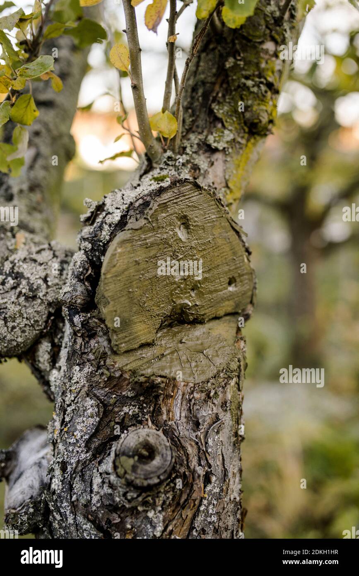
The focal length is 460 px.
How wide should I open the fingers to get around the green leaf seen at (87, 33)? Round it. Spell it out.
Three centimetres.

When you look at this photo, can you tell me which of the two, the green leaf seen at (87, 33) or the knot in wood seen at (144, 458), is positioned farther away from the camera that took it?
The green leaf.

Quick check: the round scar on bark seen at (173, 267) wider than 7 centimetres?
Yes.

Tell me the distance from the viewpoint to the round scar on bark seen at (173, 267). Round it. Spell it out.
Thirty-seven centimetres.

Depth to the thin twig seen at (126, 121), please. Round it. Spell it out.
Forty-one centimetres.

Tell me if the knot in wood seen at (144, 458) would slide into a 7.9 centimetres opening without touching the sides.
Yes.

